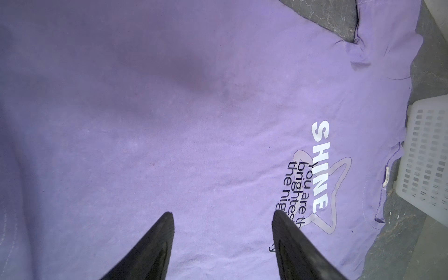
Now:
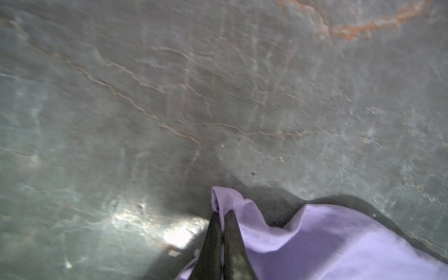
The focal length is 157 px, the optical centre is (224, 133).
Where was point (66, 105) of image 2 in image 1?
out of view
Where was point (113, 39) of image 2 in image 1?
out of view
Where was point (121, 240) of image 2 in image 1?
out of view
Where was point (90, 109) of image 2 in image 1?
out of view
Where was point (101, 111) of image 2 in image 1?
out of view
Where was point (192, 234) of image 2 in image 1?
out of view
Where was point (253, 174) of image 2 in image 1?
out of view
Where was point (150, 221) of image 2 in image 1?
out of view
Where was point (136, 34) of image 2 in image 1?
out of view
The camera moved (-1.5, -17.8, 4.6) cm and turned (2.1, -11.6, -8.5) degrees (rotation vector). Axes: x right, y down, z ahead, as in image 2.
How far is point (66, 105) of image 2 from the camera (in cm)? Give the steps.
Same point in image 1: out of view, so can't triangulate
Estimated depth ≈ 7.7 cm
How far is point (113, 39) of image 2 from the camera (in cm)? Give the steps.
Same point in image 1: out of view, so can't triangulate
Estimated depth ≈ 7.6 cm
